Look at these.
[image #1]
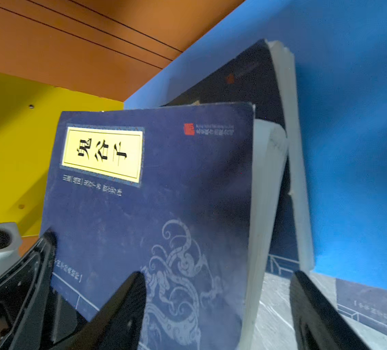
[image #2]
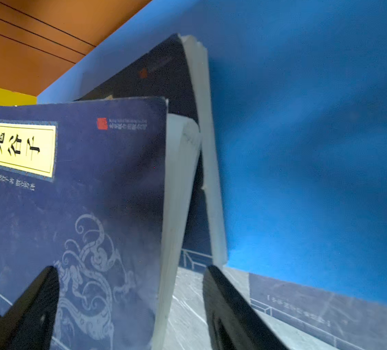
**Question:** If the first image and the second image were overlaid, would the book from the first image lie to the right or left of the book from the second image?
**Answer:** right

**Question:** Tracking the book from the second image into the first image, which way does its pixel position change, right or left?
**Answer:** right

